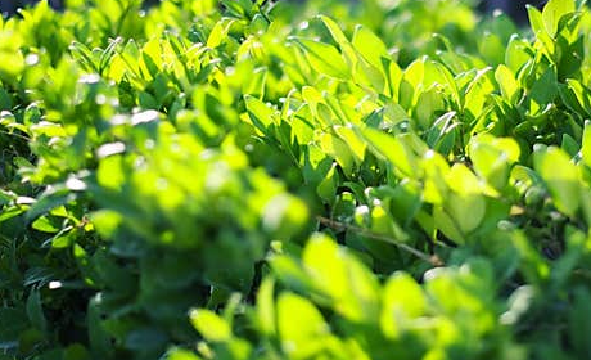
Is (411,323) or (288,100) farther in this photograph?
(288,100)

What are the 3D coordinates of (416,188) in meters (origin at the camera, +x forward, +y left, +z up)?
(1.63, -0.17, -0.01)

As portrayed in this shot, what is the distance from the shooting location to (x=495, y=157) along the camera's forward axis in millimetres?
1595

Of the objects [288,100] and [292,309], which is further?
[288,100]

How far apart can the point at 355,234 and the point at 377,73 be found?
1.49 feet

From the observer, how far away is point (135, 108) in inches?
72.7

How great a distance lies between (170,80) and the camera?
2.13m

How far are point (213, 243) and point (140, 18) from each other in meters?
1.45

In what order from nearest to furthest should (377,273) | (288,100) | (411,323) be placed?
(411,323)
(377,273)
(288,100)

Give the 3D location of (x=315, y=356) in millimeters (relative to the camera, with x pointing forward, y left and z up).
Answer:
(1332, -23, -203)

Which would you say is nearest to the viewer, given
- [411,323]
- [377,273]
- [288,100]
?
[411,323]

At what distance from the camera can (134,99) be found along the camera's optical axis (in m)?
2.12

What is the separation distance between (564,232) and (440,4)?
80.6 inches

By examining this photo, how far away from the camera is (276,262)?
1.32m

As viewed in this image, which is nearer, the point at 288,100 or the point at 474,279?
the point at 474,279

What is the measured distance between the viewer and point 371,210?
5.52 feet

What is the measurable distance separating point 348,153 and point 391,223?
11.2 inches

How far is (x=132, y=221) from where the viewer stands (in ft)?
4.73

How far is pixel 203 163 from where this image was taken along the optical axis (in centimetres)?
145

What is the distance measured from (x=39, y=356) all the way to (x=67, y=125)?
0.42 meters

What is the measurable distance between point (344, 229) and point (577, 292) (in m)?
0.50

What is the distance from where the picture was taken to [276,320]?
1502 millimetres

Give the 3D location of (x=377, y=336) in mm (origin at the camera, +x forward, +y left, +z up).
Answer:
(1309, -92, -176)
